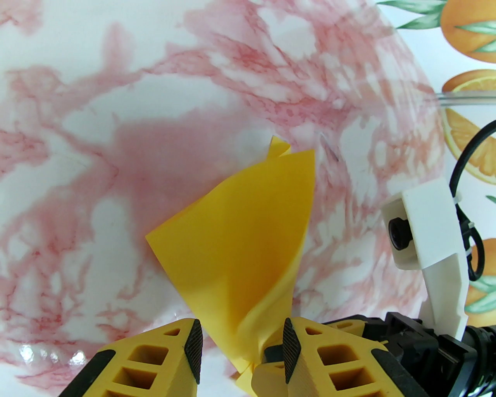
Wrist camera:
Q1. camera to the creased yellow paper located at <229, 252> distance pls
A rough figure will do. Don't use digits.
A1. eleven centimetres

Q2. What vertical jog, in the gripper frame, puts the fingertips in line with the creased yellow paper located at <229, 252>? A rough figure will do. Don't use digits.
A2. one centimetre up

